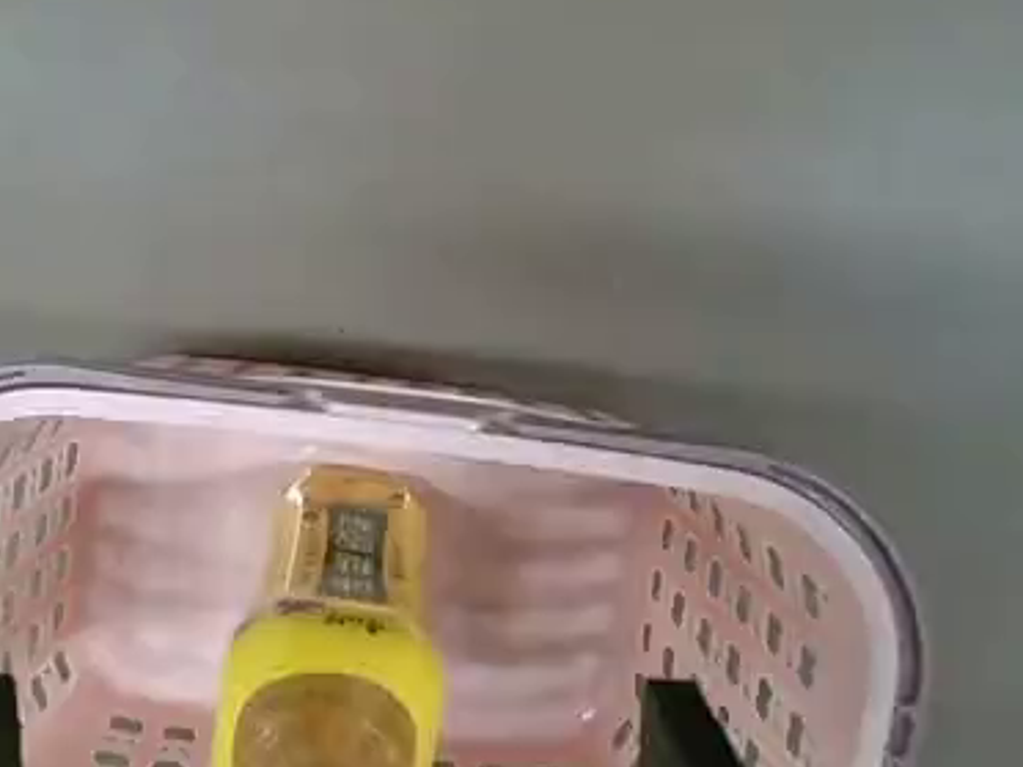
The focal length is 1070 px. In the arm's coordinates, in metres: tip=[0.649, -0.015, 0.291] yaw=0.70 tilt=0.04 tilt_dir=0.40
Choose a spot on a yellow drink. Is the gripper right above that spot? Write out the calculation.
Yellow drink: pixel (323, 677)
Going straight down, the gripper lands at: (356, 372)
Offset right in the picture ~ -0.007 m
Offset up in the picture ~ -0.050 m
Picture right, in the arm's axes = (cos(yaw), sin(yaw)) = (cos(0.70), sin(0.70)) = (0.765, 0.644)
Picture up, in the arm's axes = (-sin(yaw), cos(yaw)) = (-0.644, 0.765)
Move = offset right * picture right + offset up * picture up = -0.007 * (0.765, 0.644) + (-0.050) * (-0.644, 0.765) = (0.027, -0.043) m
New position = tip + move = (0.649, -0.015) + (0.027, -0.043) = (0.676, -0.058) m
Length of the move = sqrt(0.027**2 + (-0.043)**2) = 0.051 m
Lined up (within 0.02 m)? 0.051 >= 0.02, so no
